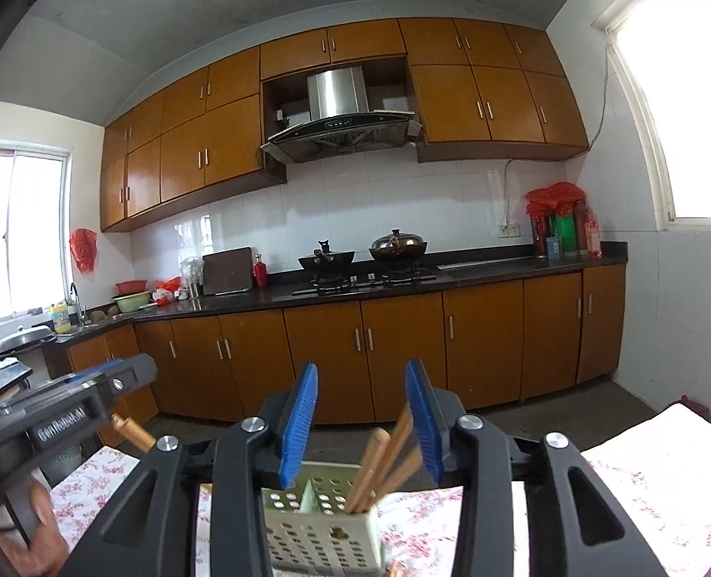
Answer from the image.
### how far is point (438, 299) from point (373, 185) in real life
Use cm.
About 91.2 centimetres

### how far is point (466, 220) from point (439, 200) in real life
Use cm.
About 21.3 centimetres

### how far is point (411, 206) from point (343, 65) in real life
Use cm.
About 100.8 centimetres

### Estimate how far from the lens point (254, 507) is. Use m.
About 0.054 metres

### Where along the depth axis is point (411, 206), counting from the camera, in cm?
About 178.7 centimetres

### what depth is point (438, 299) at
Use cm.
About 128.6 centimetres

